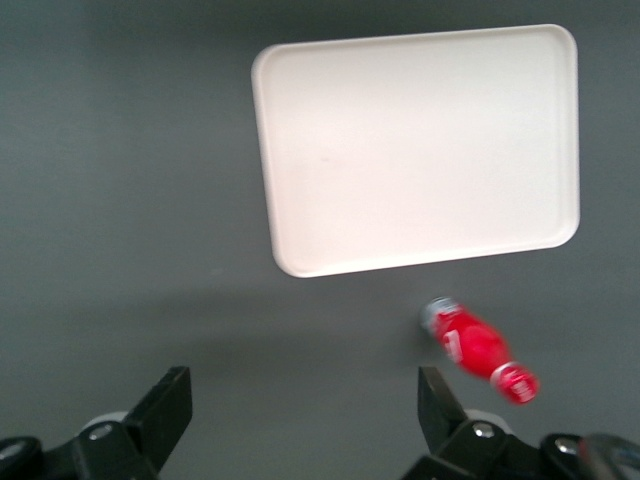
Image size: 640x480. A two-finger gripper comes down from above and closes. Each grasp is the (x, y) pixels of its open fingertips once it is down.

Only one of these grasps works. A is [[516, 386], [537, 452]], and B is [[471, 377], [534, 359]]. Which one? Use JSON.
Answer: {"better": "B", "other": "finger_hits_object"}

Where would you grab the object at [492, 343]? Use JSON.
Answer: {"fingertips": [[480, 390], [517, 348]]}

